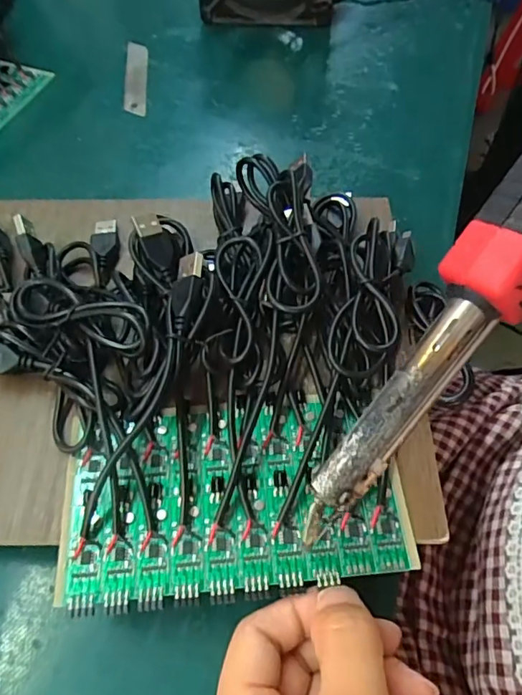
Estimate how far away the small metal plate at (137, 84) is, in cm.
42.5
